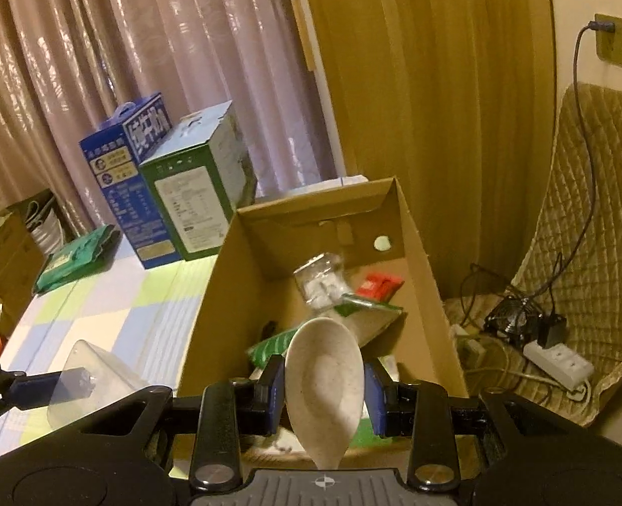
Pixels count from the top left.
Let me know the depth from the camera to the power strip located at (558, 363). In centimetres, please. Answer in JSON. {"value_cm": 59.4}
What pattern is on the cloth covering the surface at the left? It has a pastel checked pattern.
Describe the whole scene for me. A gripper holds a pale spoon in front of an open cardboard box with various packets inside. To the left is a surface with a checked cloth, with a blue box and a green box standing on it in front of shiny curtains. On the right are a wooden panel, a quilted cover and a tangle of cables with a power strip.
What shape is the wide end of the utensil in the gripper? It is an oval that narrows toward the bottom.
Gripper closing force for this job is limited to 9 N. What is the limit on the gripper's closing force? 9 N
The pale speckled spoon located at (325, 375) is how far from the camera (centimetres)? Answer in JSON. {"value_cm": 14.3}
